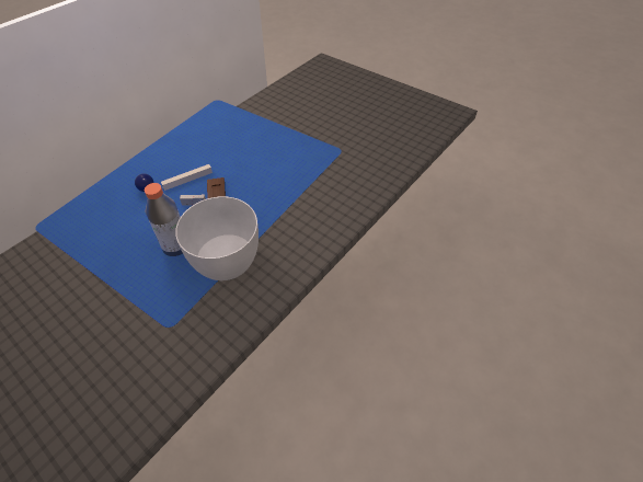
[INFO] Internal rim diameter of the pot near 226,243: 15 cm
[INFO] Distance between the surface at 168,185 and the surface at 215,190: 11 cm
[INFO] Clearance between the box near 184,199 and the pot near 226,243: 9 cm
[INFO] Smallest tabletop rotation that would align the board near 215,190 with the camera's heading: 12 degrees
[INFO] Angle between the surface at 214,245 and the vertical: 89 degrees
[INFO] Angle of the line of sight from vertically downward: 39 degrees
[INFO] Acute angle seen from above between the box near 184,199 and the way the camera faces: 87 degrees
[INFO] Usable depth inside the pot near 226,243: 10 cm
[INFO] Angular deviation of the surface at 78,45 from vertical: 0 degrees
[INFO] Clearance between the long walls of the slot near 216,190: 2 cm
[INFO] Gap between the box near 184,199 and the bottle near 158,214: 9 cm
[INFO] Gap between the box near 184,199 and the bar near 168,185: 6 cm
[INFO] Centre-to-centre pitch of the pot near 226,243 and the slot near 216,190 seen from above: 19 cm
